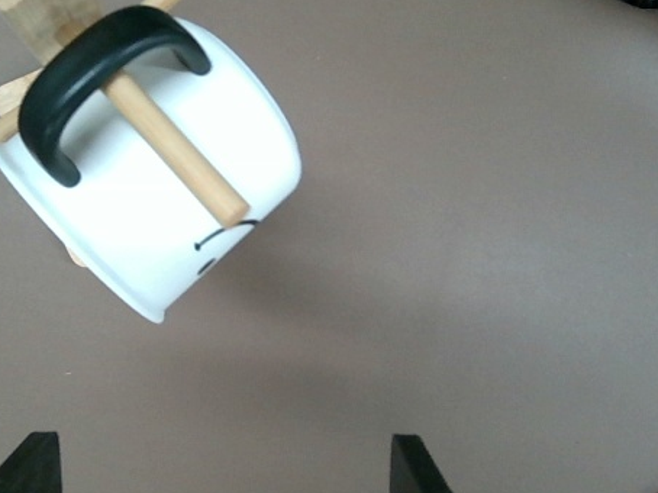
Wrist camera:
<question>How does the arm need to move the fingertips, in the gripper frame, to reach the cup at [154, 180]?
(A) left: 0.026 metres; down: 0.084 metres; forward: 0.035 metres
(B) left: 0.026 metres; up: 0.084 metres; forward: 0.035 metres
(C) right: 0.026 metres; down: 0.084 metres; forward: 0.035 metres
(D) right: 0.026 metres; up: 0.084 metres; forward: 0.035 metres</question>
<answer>B</answer>
